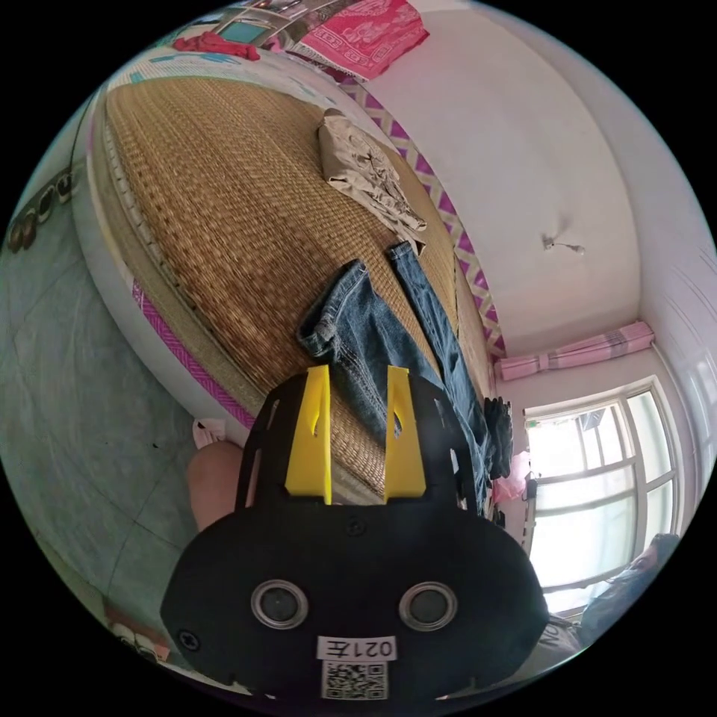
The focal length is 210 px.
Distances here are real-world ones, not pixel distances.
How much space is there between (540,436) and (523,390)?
62.9cm

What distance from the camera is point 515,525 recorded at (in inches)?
51.51

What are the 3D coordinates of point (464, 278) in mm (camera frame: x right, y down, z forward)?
(1142, -948, 2027)

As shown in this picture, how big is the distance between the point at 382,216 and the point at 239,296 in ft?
1.55

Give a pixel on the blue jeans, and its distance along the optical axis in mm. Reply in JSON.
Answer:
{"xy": [373, 340], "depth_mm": 319}

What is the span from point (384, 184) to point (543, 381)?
2.87m

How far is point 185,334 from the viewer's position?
0.14 metres

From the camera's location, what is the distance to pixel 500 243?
179.8 cm

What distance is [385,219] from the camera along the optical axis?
0.48m

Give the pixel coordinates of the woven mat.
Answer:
(224, 194)

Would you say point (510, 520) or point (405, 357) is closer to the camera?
point (405, 357)

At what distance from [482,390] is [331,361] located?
53.12 inches

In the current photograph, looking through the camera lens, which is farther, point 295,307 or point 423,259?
point 423,259

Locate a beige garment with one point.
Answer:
[358,168]

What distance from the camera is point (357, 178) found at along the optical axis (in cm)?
33.6

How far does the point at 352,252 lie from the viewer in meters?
0.34

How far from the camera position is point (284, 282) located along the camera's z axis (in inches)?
8.47

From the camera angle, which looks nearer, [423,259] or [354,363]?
[354,363]

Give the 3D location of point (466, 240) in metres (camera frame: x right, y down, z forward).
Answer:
(1.168, -1.374, 1.912)

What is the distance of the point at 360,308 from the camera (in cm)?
30.0
